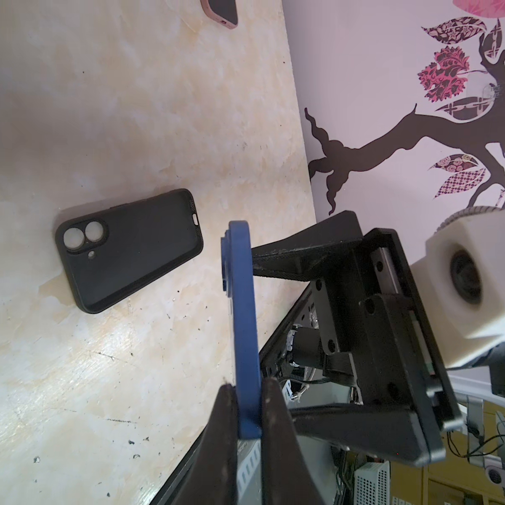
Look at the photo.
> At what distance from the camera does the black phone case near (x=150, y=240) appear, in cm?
28.2
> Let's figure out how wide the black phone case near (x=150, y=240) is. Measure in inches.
2.9
